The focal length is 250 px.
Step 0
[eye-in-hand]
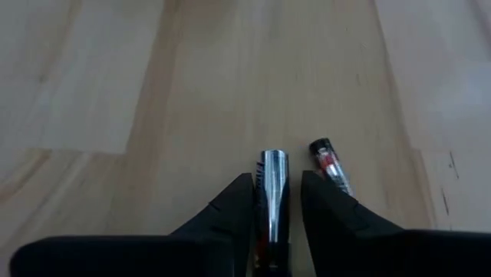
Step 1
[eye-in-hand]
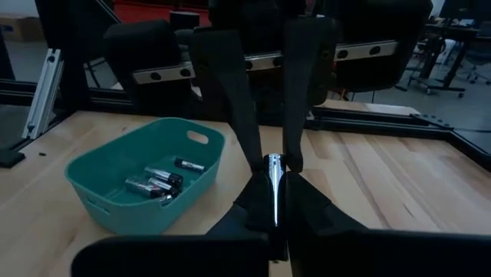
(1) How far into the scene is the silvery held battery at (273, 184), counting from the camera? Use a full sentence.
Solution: Seen from the camera, the silvery held battery at (273, 184) lies at a depth of 9.2cm.
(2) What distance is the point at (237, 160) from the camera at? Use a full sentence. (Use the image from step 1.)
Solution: The point at (237, 160) is at a depth of 36.8cm.
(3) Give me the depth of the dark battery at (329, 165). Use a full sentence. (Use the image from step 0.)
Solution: The z-distance from the camera to the dark battery at (329, 165) is 10.3cm.
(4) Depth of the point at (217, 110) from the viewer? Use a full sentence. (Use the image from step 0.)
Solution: Relative to the camera, the point at (217, 110) sits at a depth of 11.6cm.
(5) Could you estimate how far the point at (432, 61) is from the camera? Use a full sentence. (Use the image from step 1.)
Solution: From where the picture was taken, the point at (432, 61) is about 386.7cm away.
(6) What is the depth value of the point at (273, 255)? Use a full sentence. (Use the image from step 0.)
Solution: Looking through the camera, the point at (273, 255) is about 8.8cm away.
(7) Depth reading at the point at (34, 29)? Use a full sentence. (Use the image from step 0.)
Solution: Looking through the camera, the point at (34, 29) is about 12.5cm away.
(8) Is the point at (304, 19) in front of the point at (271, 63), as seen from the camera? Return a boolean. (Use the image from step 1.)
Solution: True
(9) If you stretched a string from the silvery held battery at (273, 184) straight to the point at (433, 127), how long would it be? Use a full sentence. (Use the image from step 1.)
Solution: The actual distance between the silvery held battery at (273, 184) and the point at (433, 127) is close to 55.6cm.
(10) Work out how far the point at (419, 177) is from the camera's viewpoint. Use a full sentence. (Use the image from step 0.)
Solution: By my estimate, the point at (419, 177) is 11.2cm from the camera.
